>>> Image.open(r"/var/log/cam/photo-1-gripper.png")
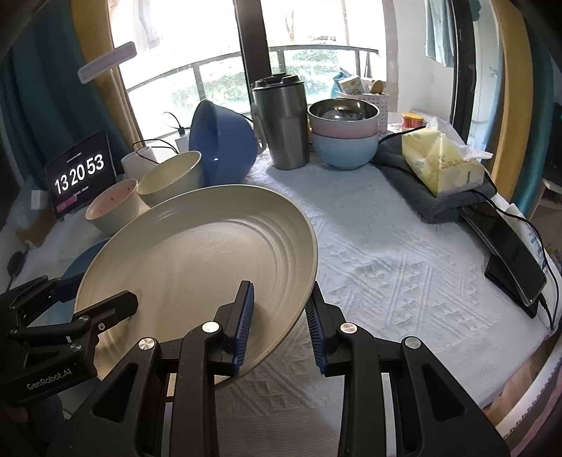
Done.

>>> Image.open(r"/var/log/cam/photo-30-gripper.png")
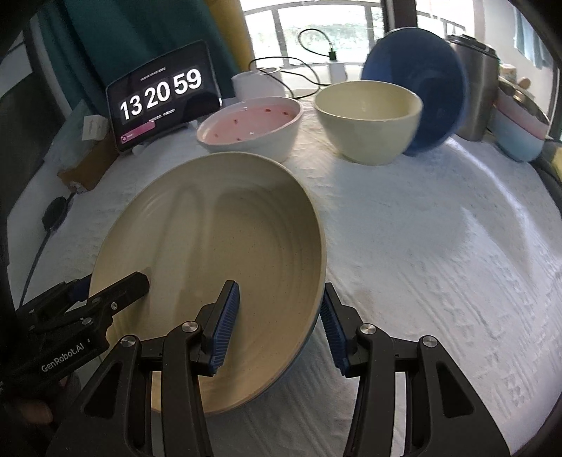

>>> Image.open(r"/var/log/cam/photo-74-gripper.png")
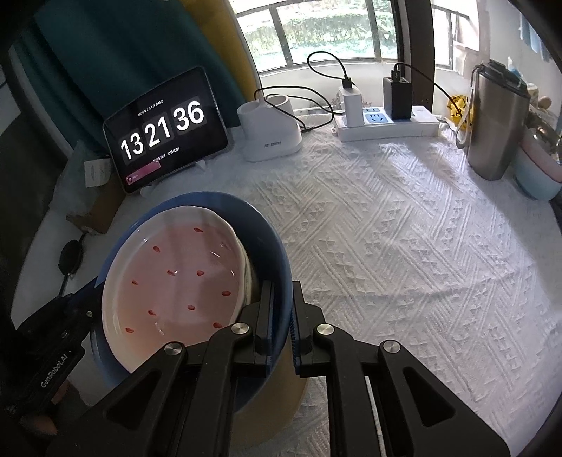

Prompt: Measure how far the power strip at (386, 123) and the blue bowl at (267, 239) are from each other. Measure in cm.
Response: 29.1cm

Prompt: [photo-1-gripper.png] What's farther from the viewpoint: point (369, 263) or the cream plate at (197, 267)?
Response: point (369, 263)

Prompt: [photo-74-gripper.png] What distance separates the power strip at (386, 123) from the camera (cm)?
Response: 27.8cm

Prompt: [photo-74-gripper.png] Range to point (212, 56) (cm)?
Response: 26.5cm

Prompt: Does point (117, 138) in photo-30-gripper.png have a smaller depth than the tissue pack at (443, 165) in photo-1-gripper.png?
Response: no

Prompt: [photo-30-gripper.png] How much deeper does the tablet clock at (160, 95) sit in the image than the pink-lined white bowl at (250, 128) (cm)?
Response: 6.1cm

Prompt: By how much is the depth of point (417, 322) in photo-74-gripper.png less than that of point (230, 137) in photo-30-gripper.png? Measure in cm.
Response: 10.6cm

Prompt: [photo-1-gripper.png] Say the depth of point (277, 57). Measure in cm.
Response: 147.1cm

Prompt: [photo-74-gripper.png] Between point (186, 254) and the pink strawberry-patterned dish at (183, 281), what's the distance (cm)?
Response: 2.5cm

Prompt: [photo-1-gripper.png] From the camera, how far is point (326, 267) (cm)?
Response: 21.2cm

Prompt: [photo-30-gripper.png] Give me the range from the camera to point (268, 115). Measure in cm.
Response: 25.0cm

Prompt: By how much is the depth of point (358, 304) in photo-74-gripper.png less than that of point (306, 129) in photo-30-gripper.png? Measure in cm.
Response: 10.2cm

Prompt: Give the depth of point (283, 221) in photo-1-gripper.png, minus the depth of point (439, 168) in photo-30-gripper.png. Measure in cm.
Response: -2.9cm

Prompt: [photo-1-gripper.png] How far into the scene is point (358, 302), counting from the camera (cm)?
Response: 17.7cm

